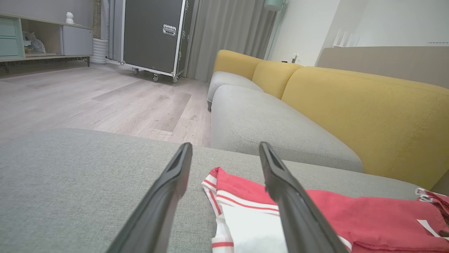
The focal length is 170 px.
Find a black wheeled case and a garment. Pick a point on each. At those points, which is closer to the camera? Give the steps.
Black wheeled case: pixel (154, 32), depth ≈ 207.7 cm
Garment: pixel (238, 183), depth ≈ 22.3 cm
Comparison: 22.3 < 207.7
Answer: garment
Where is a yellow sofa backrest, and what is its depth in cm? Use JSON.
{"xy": [350, 105], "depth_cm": 81.9}
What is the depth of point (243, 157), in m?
0.38
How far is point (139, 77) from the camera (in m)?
2.33
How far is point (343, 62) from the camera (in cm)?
134.1
